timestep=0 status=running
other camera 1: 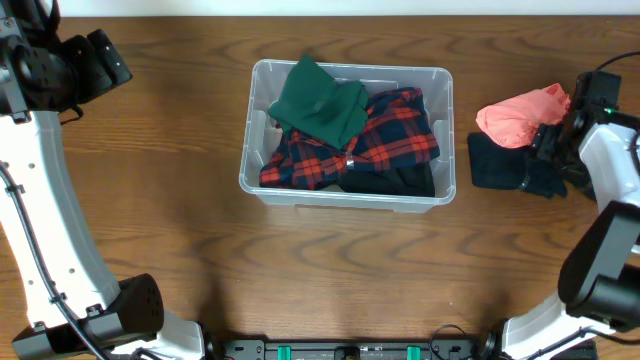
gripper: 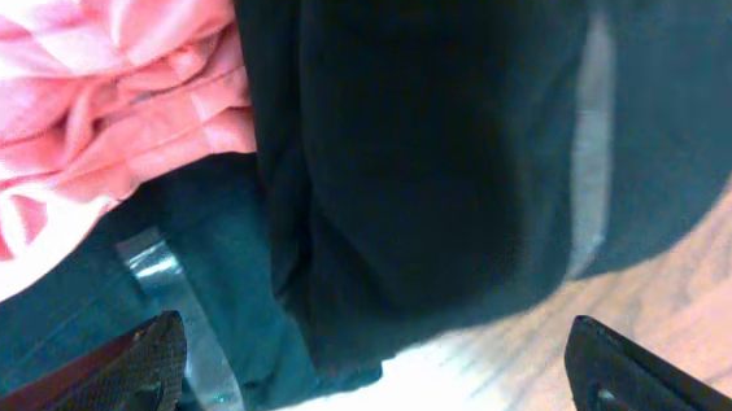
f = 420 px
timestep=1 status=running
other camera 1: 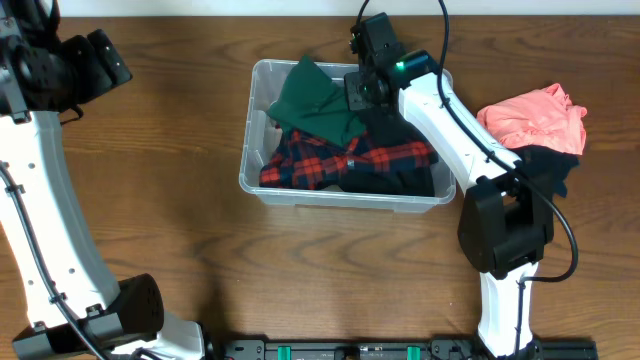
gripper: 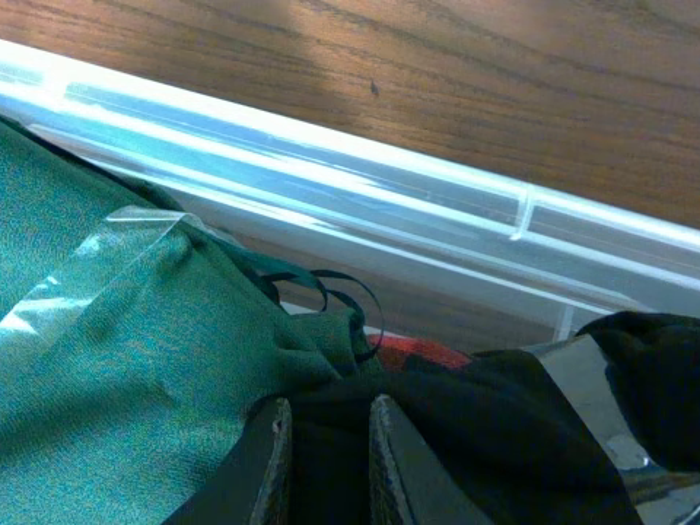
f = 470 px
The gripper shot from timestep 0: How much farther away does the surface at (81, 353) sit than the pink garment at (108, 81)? ~22 mm
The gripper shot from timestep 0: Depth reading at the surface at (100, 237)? ~121 mm
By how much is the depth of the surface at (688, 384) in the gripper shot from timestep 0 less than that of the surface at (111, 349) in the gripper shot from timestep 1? 42 mm
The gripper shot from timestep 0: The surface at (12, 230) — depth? ~98 mm
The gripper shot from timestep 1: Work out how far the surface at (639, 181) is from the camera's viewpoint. ~205 mm
